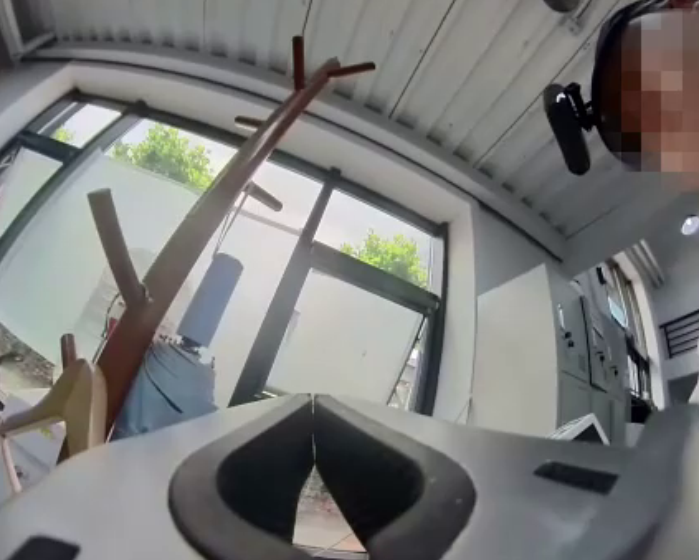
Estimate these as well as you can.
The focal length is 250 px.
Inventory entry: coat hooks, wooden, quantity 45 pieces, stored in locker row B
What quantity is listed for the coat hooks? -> 45 pieces
Please identify which of the point at (432, 311) and the point at (266, 332) is nearest the camera. Return JSON. -> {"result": "point at (266, 332)"}
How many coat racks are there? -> There is one coat rack.
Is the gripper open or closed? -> It's closed.
How far does the point at (266, 273) lie from the point of view of this shot (feet)? Return JSON. -> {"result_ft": 4.3}
Which is nearer to us in this shot, the point at (465, 326) or the point at (511, 238)? Return JSON. -> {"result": "point at (465, 326)"}
From the camera's point of view, which is nearer: the spot @ (174, 382) or the stand @ (205, 223)? Return JSON. -> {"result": "spot @ (174, 382)"}
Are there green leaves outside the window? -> Yes, green leaves can be seen outside the window.
